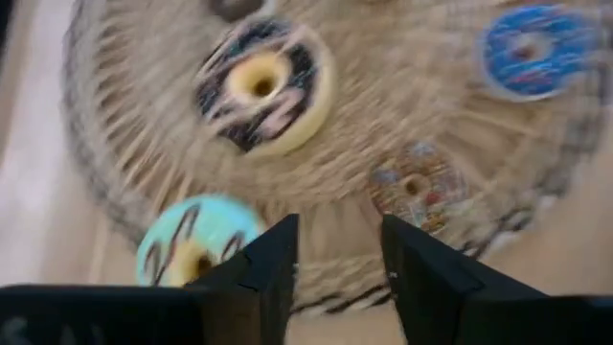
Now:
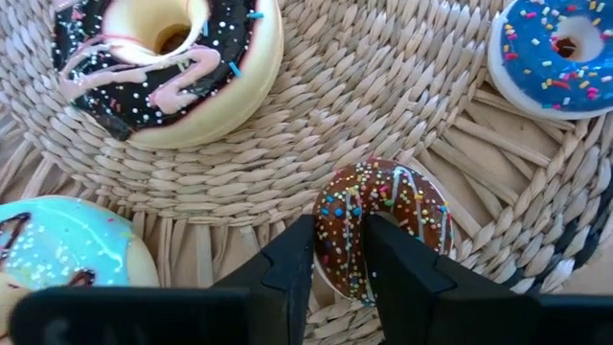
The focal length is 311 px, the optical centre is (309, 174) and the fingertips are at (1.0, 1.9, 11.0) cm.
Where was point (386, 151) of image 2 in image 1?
[413, 139]
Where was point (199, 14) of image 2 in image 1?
[283, 73]
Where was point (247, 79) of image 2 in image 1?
[315, 107]
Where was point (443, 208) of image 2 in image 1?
[458, 170]
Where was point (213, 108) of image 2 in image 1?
[295, 129]
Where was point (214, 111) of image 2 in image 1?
[296, 131]
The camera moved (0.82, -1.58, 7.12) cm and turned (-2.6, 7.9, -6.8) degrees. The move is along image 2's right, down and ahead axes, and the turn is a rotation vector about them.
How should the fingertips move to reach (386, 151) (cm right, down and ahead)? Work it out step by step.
Same point in image 1: (413, 139)
Lens distortion: small
Corrected for the turn = (413, 139) rotated by (2.6, -7.9, 6.8) degrees = (372, 136)
Disparity in y = 136 - 151 = -15 px
Pixels from centre = 136 - 174 = -38 px
Depth = (focal length * move down - pixels from centre * move ahead) / disparity = (311 * (-1.58) - (-38) * 7.12) / (-15) = (-491.38 - (-270.56)) / (-15) = -220.82 / (-15) = 14.7 cm
Right of the camera = (x - centre x) * depth / focal length = (386 - 309) * 14.7 / 311 = 3.6 cm
Down from the camera = (y - centre y) * depth / focal length = (151 - 174) * 14.7 / 311 = -1.1 cm
Offset = (right, down, depth) - fingertips = (3.6, -1.1, 14.7) - (1.0, 1.9, 11.0) = (2.6, -3.0, 3.7) cm
Would closing now pinch that exact spot? no
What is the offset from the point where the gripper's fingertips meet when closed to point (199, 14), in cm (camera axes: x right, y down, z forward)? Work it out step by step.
Same point in image 1: (283, 73)
Lens distortion: small
Corrected for the turn = (283, 73) rotated by (2.6, -7.9, 6.8) degrees = (252, 50)
Disparity in x = 252 - 199 = 53 px
Pixels from centre = 252 - 309 = -57 px
Depth = (focal length * move right - pixels from centre * move ahead) / disparity = (311 * 0.82 - (-57) * 7.12) / 53 = (255.02 - (-405.84)) / 53 = 660.86 / 53 = 12.5 cm
Right of the camera = (x - centre x) * depth / focal length = (199 - 309) * 12.5 / 311 = -4.4 cm
Down from the camera = (y - centre y) * depth / focal length = (14 - 174) * 12.5 / 311 = -6.4 cm
Offset = (right, down, depth) - fingertips = (-4.4, -6.4, 12.5) - (1.0, 1.9, 11.0) = (-5.4, -8.3, 1.5) cm
Would closing now pinch that exact spot? no
